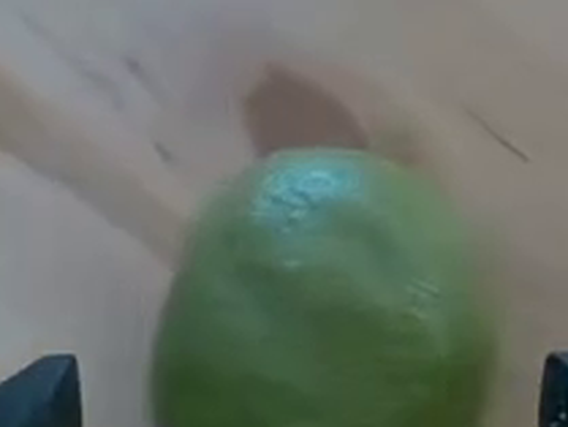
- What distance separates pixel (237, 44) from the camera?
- 15.1 centimeters
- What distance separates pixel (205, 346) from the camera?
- 11.7 centimeters
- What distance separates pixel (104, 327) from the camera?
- 14.7 centimeters
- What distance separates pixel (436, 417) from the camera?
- 11.5 centimeters
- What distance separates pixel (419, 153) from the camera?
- 14.5 centimeters
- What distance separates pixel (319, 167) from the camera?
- 12.4 centimeters
